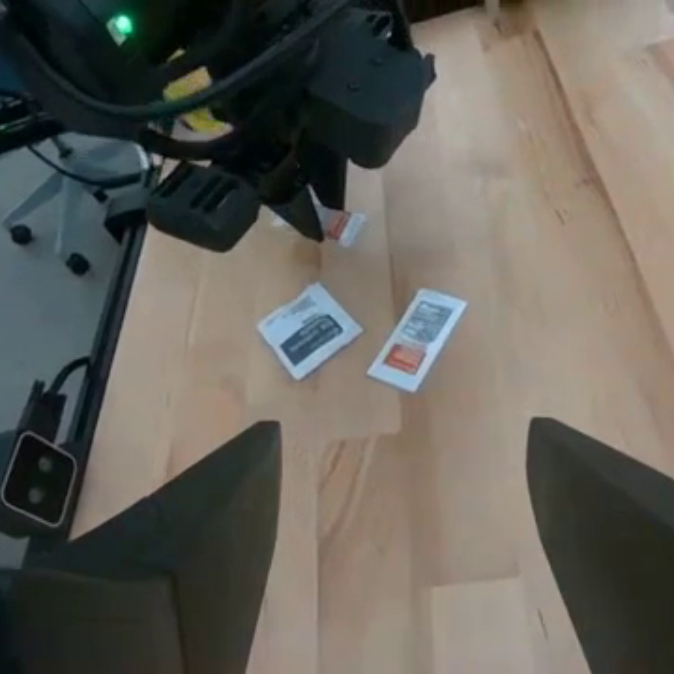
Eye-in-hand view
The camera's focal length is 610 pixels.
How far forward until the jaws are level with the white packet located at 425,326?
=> 23.5 centimetres along the approach axis.
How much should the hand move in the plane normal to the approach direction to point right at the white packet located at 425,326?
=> The sideways and vertical offset from the gripper's axis to the white packet located at 425,326 is 3.1 centimetres right and 6.0 centimetres down.
